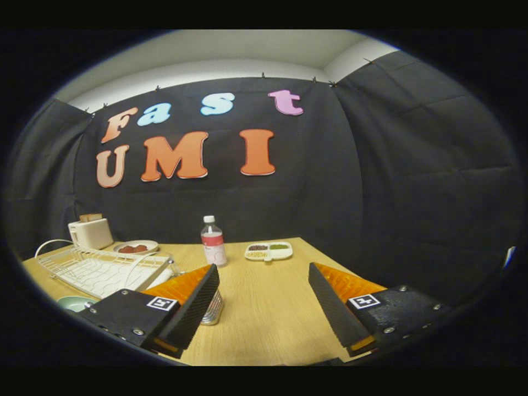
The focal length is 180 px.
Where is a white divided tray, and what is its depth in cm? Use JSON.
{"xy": [262, 254], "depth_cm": 54.8}
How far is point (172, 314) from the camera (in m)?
0.07
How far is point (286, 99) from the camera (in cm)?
76.4
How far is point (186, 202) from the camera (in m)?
0.77
